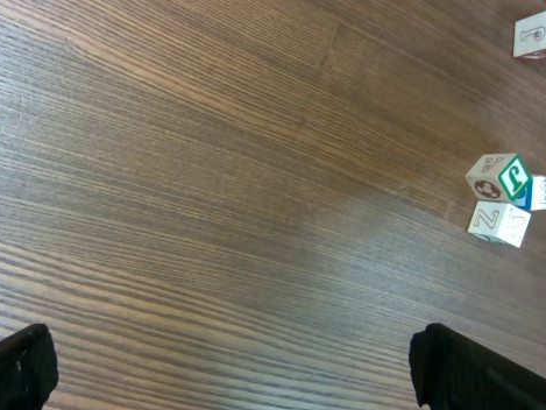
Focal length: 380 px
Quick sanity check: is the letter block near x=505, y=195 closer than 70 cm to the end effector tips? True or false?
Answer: True.
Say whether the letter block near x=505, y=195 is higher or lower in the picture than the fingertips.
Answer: Higher.
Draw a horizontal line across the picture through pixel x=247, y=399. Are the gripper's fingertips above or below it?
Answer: Above.
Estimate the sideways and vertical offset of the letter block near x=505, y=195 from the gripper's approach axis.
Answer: 22.0 cm right / 5.2 cm down.
